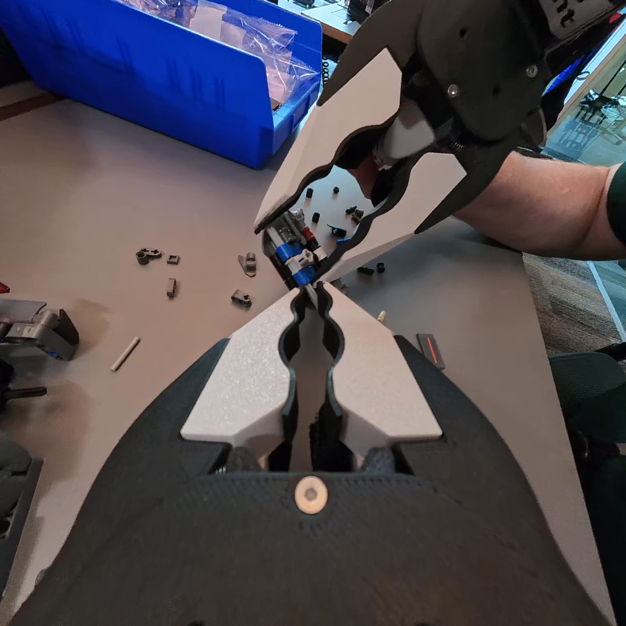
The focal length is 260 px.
Operator: What's the depth to the spot at pixel (289, 402)?
Robot: The spot at pixel (289, 402) sits about 71 mm away.
Operator: The spot at pixel (550, 306) is less than 3800 mm from camera, true?
Robot: Yes.
Operator: Does the spot at pixel (32, 382) lie farther from the camera than the spot at pixel (0, 624)?
Robot: Yes.
Operator: Say the depth of the spot at pixel (590, 476).
Robot: Roughly 206 mm.
Operator: Going by depth from the camera, is the spot at pixel (42, 517) the nearer one relative to the spot at pixel (577, 384)?
Robot: Yes.
Operator: How far apart are the spot at pixel (590, 476) and the spot at pixel (289, 402) in real space, point to point?
Robot: Somewhere around 282 mm.
